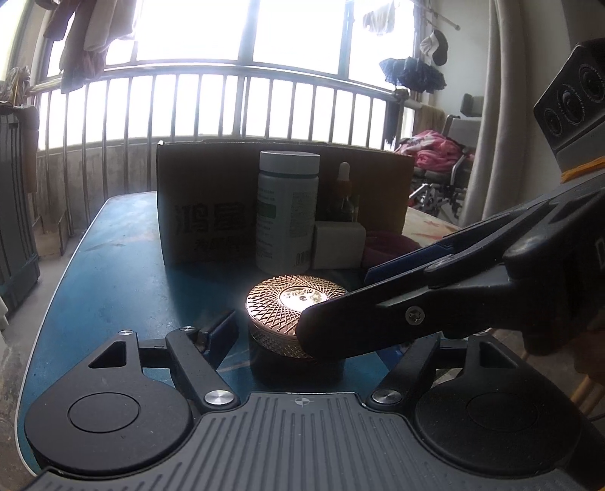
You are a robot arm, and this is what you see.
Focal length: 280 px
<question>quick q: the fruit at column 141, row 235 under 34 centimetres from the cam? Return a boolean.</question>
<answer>not in view</answer>
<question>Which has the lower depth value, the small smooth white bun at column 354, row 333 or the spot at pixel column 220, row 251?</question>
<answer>not visible</answer>
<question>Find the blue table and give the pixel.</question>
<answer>column 114, row 272</answer>
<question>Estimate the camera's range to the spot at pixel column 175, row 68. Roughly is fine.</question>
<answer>124 centimetres</answer>
